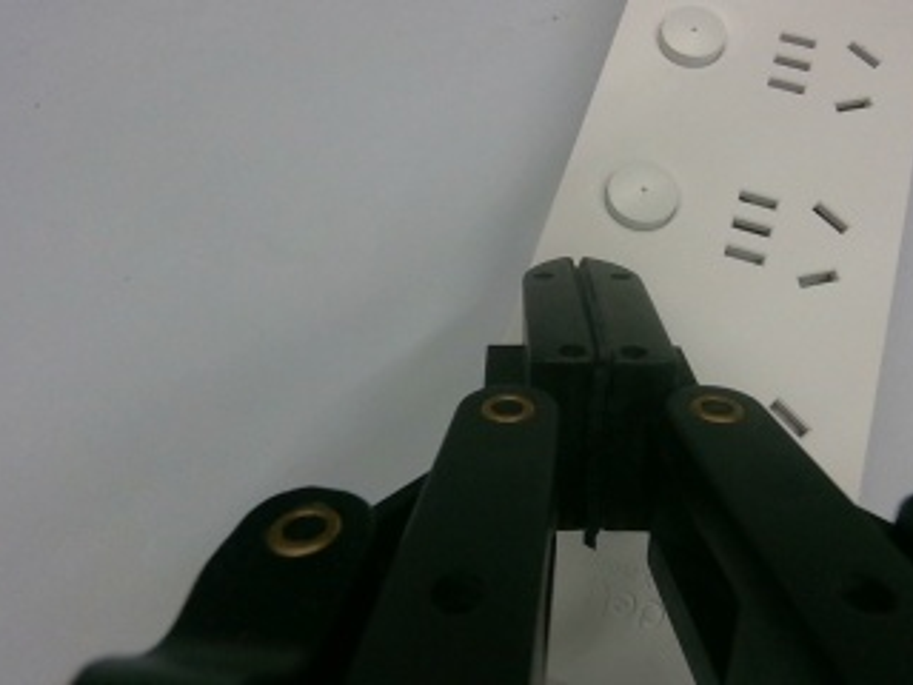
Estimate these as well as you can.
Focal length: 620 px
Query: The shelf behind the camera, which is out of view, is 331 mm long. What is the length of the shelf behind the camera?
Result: 331 mm
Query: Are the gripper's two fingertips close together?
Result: Yes, they're nearly touching.
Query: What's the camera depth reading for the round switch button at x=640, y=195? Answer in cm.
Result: Approximately 12.5 centimeters
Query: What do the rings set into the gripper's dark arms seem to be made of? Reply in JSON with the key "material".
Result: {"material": "brass-coloured metal"}
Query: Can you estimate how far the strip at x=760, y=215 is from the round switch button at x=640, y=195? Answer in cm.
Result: Approximately 2.4 centimeters
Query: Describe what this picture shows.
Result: A black robotic gripper reaches over a white power strip with round buttons and slotted sockets, lying on a pale, plain surface.
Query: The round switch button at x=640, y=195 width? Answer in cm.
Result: Approximately 1.5 centimeters
